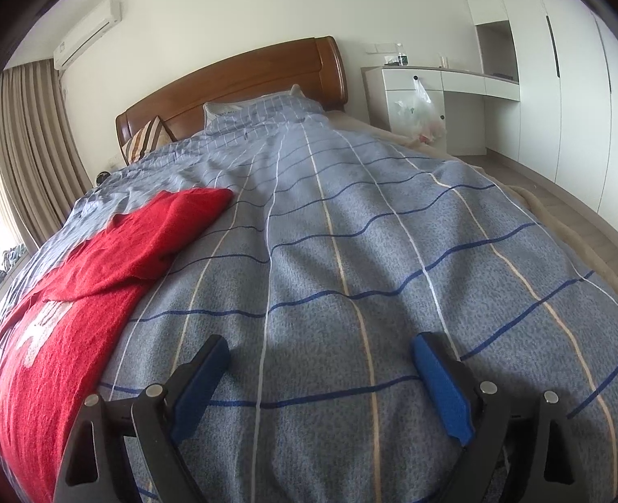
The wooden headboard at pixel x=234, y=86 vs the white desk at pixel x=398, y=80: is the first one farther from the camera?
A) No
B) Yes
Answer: B) Yes
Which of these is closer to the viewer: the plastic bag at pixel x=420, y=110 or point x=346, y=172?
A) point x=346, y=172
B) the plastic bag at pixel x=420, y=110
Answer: A) point x=346, y=172
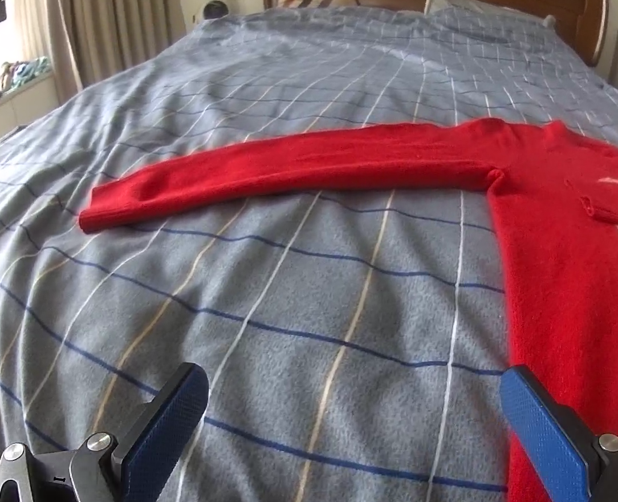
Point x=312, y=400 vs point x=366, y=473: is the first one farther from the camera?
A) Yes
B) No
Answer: A) Yes
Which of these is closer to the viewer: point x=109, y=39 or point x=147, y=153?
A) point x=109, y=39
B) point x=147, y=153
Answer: B) point x=147, y=153
